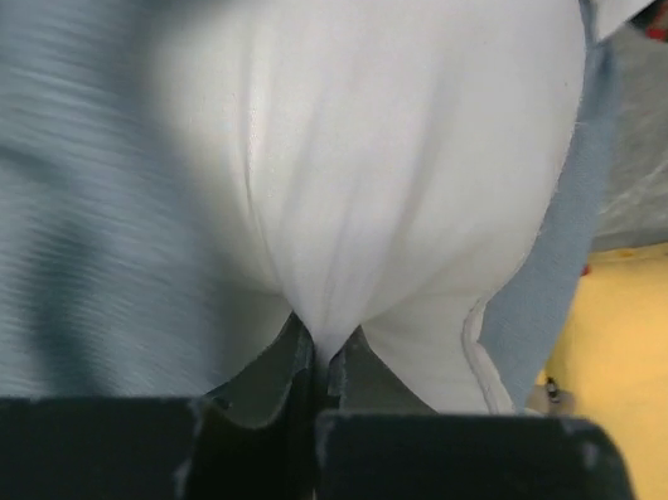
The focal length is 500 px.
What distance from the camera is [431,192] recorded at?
156 millimetres

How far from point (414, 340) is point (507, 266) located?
0.045 metres

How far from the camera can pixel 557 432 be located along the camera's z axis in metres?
0.032

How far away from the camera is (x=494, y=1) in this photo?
0.585 ft

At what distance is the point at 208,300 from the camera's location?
0.138m

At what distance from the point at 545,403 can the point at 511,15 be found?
0.984 feet

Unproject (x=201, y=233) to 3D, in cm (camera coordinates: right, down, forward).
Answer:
(-3.7, -0.5, 13.8)

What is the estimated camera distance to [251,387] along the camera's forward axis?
85mm

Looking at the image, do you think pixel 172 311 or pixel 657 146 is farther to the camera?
pixel 657 146

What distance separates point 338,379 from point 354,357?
1.3 cm

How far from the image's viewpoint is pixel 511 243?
169mm

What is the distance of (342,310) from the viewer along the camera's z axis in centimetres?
13.6

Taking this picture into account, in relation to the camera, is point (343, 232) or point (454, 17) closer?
point (343, 232)

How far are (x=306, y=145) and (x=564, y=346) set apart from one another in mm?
293

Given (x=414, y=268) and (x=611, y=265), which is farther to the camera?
(x=611, y=265)

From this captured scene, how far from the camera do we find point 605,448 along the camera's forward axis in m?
0.031

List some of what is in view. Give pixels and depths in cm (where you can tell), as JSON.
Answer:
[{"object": "yellow pillow", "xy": [667, 379], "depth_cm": 33.9}, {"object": "pillowcase", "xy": [62, 204]}, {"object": "white pillow", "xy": [378, 141]}]

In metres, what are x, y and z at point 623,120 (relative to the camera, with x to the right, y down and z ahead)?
(0.276, -0.124, 0.460)
